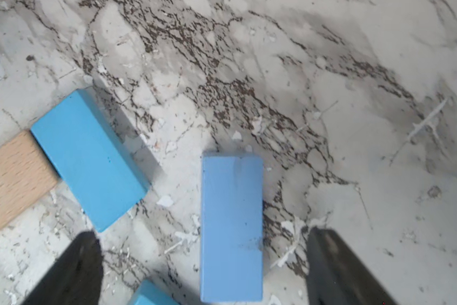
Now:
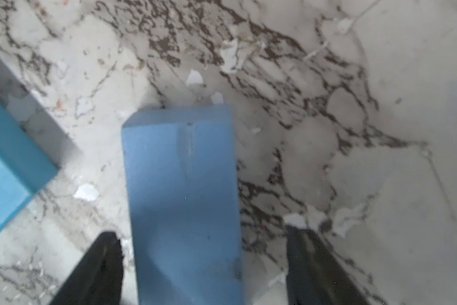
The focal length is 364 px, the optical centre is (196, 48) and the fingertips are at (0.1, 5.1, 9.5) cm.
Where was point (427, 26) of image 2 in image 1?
[357, 120]
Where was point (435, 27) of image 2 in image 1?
[361, 121]
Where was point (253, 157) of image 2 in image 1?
[266, 185]
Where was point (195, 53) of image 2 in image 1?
[238, 121]
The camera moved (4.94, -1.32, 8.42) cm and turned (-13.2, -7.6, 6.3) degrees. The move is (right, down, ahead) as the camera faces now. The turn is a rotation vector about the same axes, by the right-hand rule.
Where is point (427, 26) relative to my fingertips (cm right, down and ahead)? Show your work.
In image 1: (357, 120)
Lens distortion: small, but non-square pixels can throw off triangulation
Estimated depth ≈ 9.8 cm
Right of the camera = (x - centre x) · depth / focal length = (427 - 196) · 9.8 / 364 = 6.2 cm
Down from the camera = (y - centre y) · depth / focal length = (26 - 48) · 9.8 / 364 = -0.6 cm
Offset = (right, down, depth) - fingertips = (6.2, -0.6, 9.8) - (0.1, 5.1, 9.5) = (6.1, -5.7, 0.3) cm
Between the fingers? no
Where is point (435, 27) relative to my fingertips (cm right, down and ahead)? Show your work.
In image 1: (361, 121)
Lens distortion: small
Corrected for the turn = (361, 121) rotated by (13.2, 7.6, -6.3) degrees = (423, 16)
Disparity in x = 423 - 435 = -12 px
Pixels from centre = 423 - 196 = 227 px
Depth = (focal length · move right - pixels from centre · move ahead) / disparity = (364 · 4.94 - 227 · 8.42) / (-12) = (1798.16 - 1911.34) / (-12) = -113.18 / (-12) = 9.4 cm
Right of the camera = (x - centre x) · depth / focal length = (435 - 196) · 9.4 / 364 = 6.2 cm
Down from the camera = (y - centre y) · depth / focal length = (27 - 48) · 9.4 / 364 = -0.5 cm
Offset = (right, down, depth) - fingertips = (6.2, -0.5, 9.4) - (0.1, 5.1, 9.5) = (6.1, -5.6, -0.1) cm
Between the fingers? no
